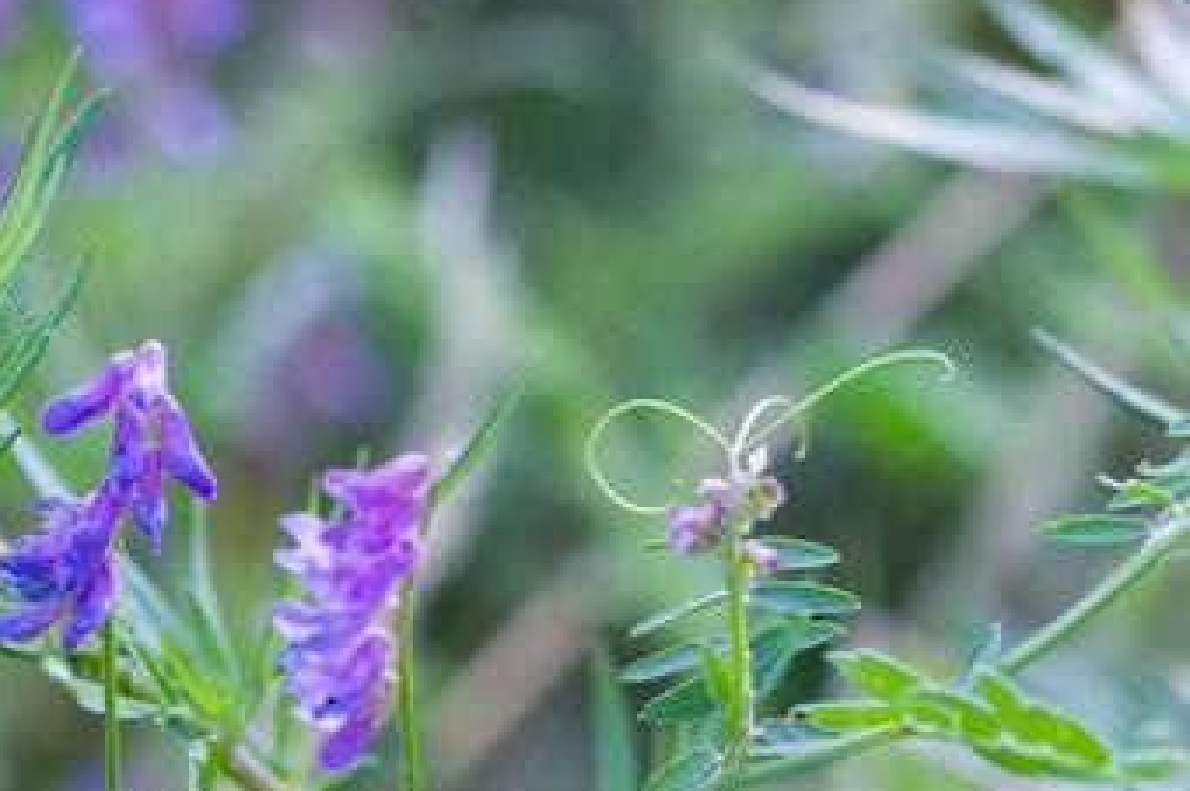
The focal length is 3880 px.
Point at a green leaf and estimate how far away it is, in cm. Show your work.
Position in the image: (960, 138)
Edge pixels: (750, 82), (1156, 176)
Span in the image = sqrt((1156 - 750)^2 + (176 - 82)^2) = 417 px
Physical span: about 5.2 cm
Distance from the camera = focal length * physical span / span in the image = 3880 * 5.2 / 417 = 48.4 cm
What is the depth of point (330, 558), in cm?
35.5
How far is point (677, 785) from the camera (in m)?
0.36
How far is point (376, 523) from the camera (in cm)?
35.4
